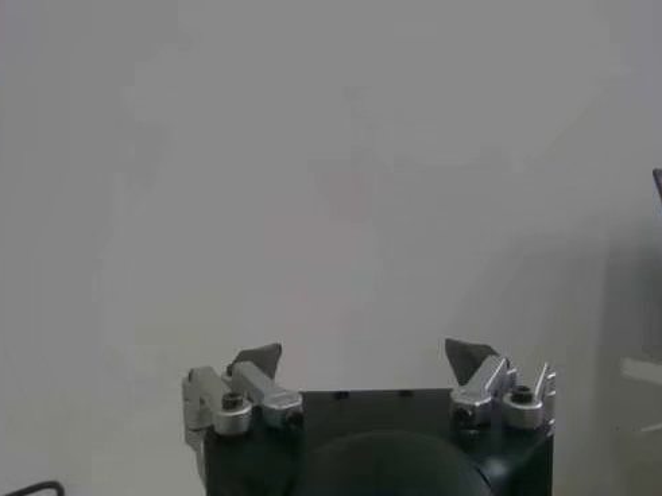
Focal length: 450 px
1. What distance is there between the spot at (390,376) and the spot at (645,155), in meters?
That's roughly 0.501 m.
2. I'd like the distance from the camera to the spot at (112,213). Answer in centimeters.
Around 50.9 cm.
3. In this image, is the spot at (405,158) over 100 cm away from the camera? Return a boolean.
false
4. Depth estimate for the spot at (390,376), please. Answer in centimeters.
Roughly 55.2 cm from the viewpoint.
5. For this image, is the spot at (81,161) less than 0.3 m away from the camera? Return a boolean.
false
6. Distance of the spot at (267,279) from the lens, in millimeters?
It's about 535 mm away.
